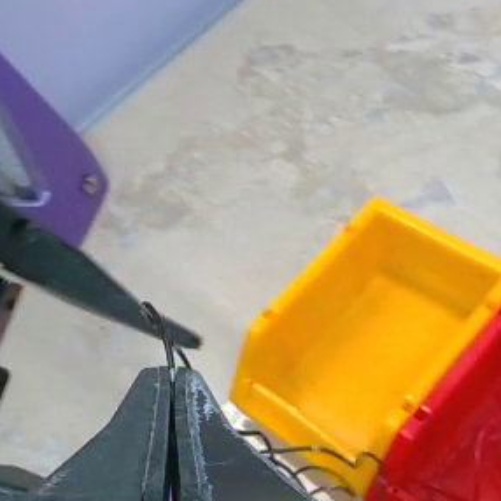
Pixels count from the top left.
- Looking at the picture, what's the actual width of the yellow bin @ column 344, row 356?
- 11.7 cm
- What would the yellow bin @ column 344, row 356 measure tip to tip?
- 18.1 cm
